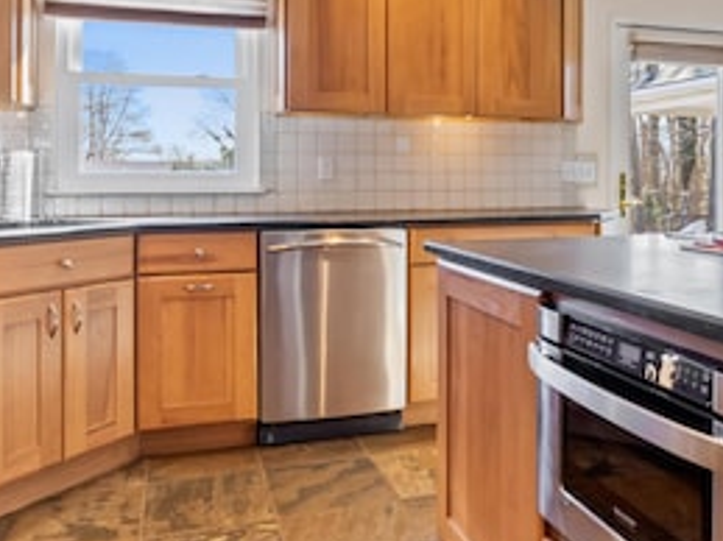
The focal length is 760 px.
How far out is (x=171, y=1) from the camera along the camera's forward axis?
3405 mm

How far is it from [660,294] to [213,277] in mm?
2200

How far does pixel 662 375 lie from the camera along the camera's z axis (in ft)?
3.47

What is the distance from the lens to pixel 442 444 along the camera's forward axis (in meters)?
1.96

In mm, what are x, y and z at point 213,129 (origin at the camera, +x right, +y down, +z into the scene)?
(-698, -693, 3646)

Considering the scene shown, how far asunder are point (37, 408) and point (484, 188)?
234 centimetres

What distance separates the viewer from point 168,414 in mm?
3083

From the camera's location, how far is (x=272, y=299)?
122 inches

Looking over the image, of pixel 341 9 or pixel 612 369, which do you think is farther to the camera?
pixel 341 9

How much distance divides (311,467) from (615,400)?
2.00 meters

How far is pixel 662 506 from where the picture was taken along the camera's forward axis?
111 centimetres

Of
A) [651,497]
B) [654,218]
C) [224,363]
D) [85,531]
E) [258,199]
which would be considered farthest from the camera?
[654,218]

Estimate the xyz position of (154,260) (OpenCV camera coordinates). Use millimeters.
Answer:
(-781, -56, 3006)

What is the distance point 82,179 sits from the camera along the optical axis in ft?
11.5

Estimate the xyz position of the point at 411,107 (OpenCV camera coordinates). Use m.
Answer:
(0.24, -0.77, 3.45)

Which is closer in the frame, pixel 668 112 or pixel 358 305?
pixel 358 305

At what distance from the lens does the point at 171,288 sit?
303 centimetres

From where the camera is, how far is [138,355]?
3.03 metres

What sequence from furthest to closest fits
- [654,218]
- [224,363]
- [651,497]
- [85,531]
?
[654,218]
[224,363]
[85,531]
[651,497]

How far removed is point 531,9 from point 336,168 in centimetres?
124

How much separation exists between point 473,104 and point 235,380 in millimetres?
1636

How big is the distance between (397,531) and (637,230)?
254 cm

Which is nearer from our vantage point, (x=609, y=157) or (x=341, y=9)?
(x=341, y=9)
